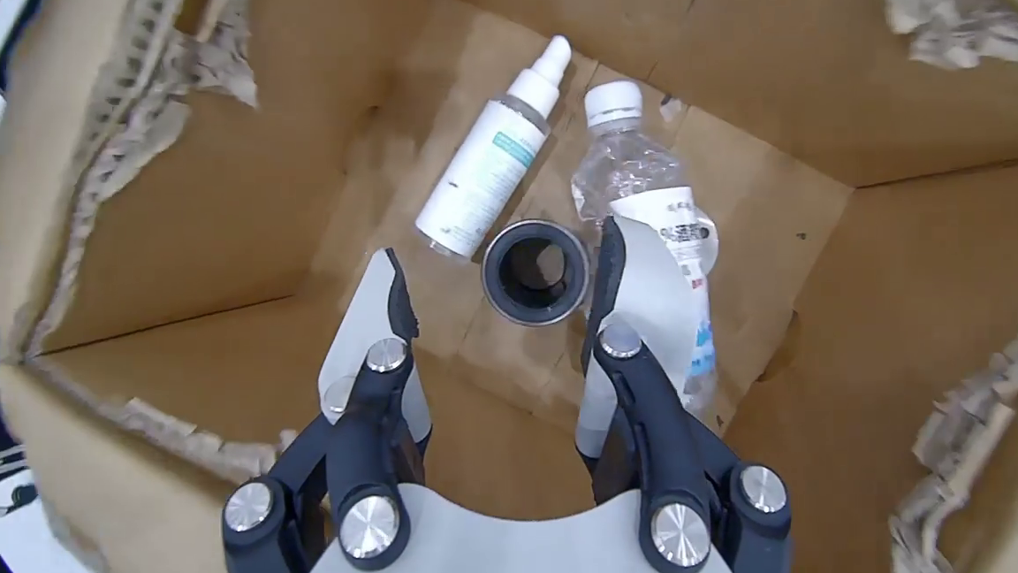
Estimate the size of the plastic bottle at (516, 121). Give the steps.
True size ≈ 14.3 cm
Edges: (436, 249), (567, 41)
Size in the image = sqrt((567 - 436)^2 + (249 - 41)^2) = 246 px
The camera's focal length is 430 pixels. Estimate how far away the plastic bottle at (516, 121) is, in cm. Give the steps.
Distance from the camera = focal length * true size / size in the image = 430 * 14.3 / 246 = 25.0 cm
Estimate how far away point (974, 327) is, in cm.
14.1
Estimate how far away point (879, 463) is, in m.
0.152
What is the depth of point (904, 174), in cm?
20.9
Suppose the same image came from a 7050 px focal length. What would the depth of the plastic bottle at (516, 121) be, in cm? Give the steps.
Distance from the camera = focal length * true size / size in the image = 7050 * 14.3 / 246 = 409.8 cm
